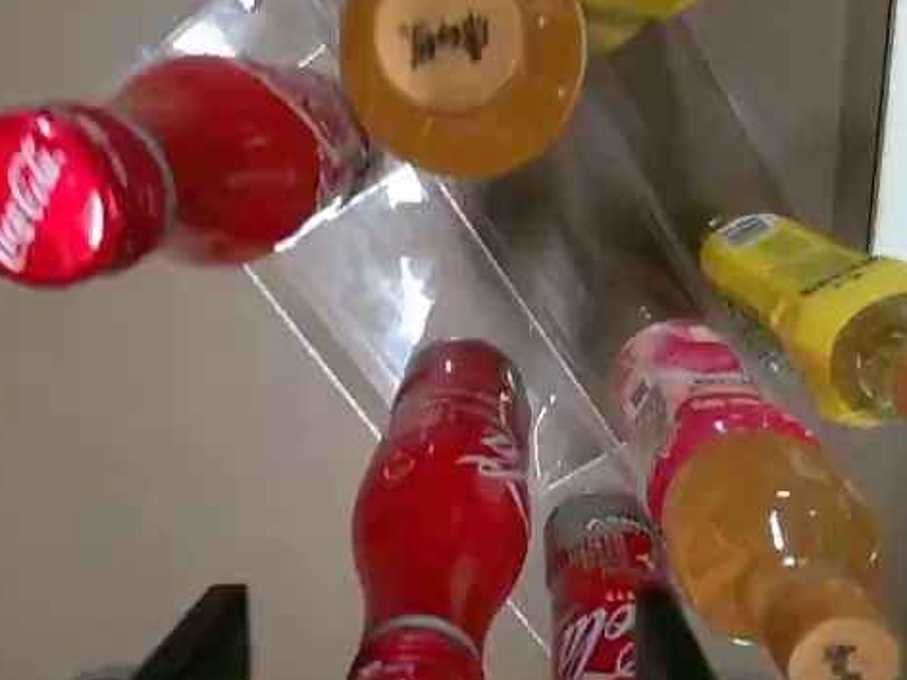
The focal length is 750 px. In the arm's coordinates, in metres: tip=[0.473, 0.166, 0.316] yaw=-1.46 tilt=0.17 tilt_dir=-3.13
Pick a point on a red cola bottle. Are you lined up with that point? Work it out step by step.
Red cola bottle: at (440, 511)
Spot straight below the gripper: (457, 518)
Gap right in the picture ≈ -0.004 m
Gap up in the picture ≈ -0.001 m
Picture right, in the arm's axes = (cos(yaw), sin(yaw)) = (cos(-1.46), sin(-1.46)) = (0.111, -0.994)
Picture up, in the arm's axes = (-sin(yaw), cos(yaw)) = (0.994, 0.111)
Move = gap right · picture right + gap up · picture up = -0.004 · (0.111, -0.994) + (-0.001) · (0.994, 0.111) = (-0.001, 0.004) m
Goal = tip + move = (0.473, 0.166) + (-0.001, 0.004) = (0.472, 0.170) m
Length of the move = √((-0.001)² + 0.004²) = 0.004 m
Lined up (within 0.02 m)? 0.004 < 0.02, so yes
